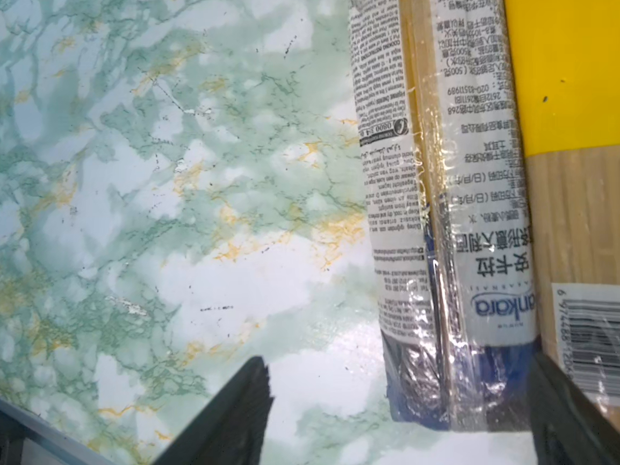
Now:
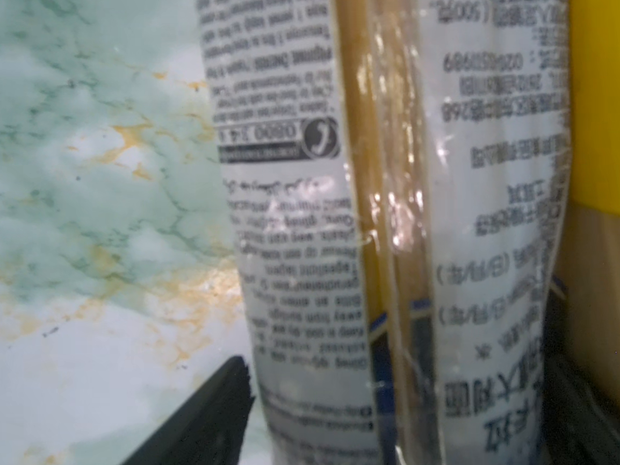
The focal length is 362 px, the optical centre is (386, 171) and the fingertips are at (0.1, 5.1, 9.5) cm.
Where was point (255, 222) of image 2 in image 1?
[374, 167]
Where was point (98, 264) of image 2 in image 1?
[291, 212]
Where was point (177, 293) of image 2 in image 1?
[327, 227]
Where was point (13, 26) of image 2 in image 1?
[267, 100]
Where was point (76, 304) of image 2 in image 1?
[278, 235]
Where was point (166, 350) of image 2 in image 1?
[320, 259]
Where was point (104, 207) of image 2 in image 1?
[296, 183]
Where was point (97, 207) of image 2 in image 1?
[293, 183]
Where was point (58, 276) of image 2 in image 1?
[272, 219]
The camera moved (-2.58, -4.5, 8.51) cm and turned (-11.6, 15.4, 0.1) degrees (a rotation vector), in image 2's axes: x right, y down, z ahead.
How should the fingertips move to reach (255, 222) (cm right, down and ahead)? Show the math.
In image 1: (374, 167)
Lens distortion: small
Corrected for the turn = (374, 167) rotated by (11.6, -15.4, -0.1) degrees = (271, 90)
Disparity in y = 90 - 222 = -132 px
Pixels from centre = 90 - 171 = -81 px
Depth = (focal length * move down - pixels from centre * move ahead) / disparity = (362 * (-4.5) - (-81) * 8.51) / (-132) = (-1629 - (-689.31)) / (-132) = -939.69 / (-132) = 7.1 cm
Right of the camera = (x - centre x) * depth / focal length = (255 - 386) * 7.1 / 362 = -2.6 cm
Down from the camera = (y - centre y) * depth / focal length = (222 - 171) * 7.1 / 362 = 1.0 cm
From the fingertips = (right, down, depth) - fingertips = (-2.6, 1.0, 7.1) - (0.1, 5.1, 9.5) = (-2.7, -4.1, -2.4) cm
Between the fingers? no
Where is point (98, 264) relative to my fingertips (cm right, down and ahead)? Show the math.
In image 1: (291, 212)
Lens distortion: small
Corrected for the turn = (291, 212) rotated by (11.6, -15.4, -0.1) degrees = (176, 139)
Disparity in y = 139 - 264 = -125 px
Pixels from centre = 139 - 171 = -32 px
Depth = (focal length * move down - pixels from centre * move ahead) / disparity = (362 * (-4.5) - (-32) * 8.51) / (-125) = (-1629 - (-272.32)) / (-125) = -1356.68 / (-125) = 10.9 cm
Right of the camera ≈ -8.8 cm
Down from the camera ≈ 2.6 cm
From the fingertips = (right, down, depth) - fingertips = (-8.8, 2.6, 10.9) - (0.1, 5.1, 9.5) = (-8.9, -2.5, 1.4) cm
Between the fingers? no
